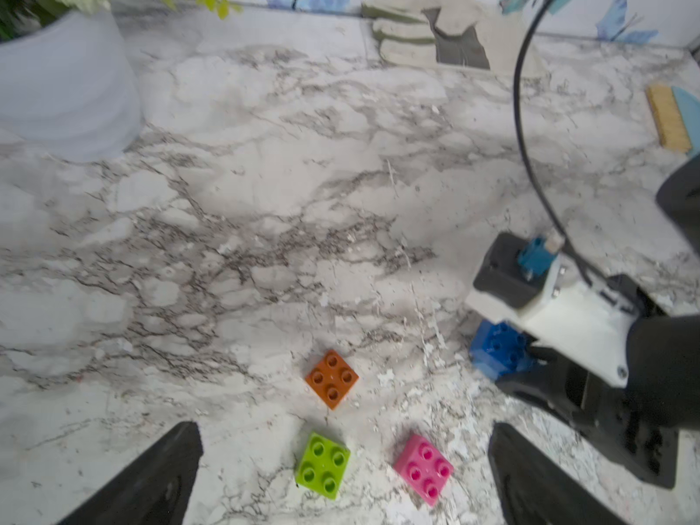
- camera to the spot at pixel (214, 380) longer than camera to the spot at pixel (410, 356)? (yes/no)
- no
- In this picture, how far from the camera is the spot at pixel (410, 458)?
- 22.0 cm
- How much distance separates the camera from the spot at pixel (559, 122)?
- 39.7 cm
